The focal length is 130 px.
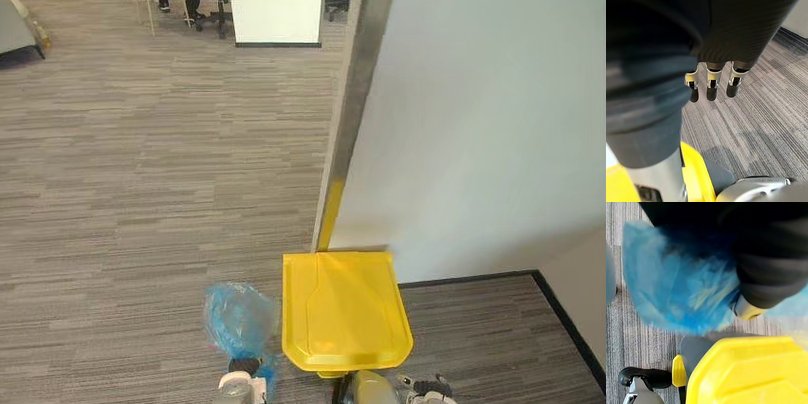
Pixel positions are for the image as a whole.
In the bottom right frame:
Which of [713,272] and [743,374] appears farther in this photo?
[743,374]

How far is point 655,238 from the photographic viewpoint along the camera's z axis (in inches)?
3.14

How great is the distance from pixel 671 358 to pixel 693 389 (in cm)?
44.2

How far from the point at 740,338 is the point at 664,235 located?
175mm

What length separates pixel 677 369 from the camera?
0.519 m

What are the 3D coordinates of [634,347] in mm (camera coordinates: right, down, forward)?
(-286, 178, 537)

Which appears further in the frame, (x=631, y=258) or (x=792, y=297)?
(x=792, y=297)

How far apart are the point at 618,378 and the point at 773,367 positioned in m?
0.583

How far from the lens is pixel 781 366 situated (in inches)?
7.68

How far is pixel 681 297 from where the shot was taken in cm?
9.9

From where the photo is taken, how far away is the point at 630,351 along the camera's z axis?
0.533 metres

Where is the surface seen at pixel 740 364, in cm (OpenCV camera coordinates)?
(4.5, 8.4, 16.9)

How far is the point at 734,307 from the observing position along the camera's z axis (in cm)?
10.1

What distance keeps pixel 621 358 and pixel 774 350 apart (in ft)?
1.855

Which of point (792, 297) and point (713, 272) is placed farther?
point (792, 297)

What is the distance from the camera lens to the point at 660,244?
8.2 centimetres

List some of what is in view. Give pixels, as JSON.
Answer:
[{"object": "blue film", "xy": [677, 285]}]

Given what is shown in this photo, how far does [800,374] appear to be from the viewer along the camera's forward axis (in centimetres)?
21.0
